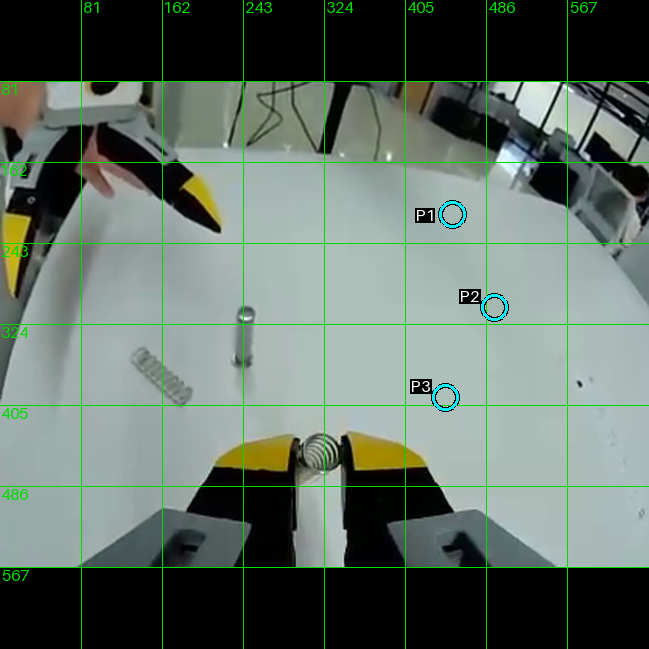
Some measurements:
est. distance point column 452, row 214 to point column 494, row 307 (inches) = 8
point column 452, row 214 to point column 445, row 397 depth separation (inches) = 9
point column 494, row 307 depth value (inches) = 14
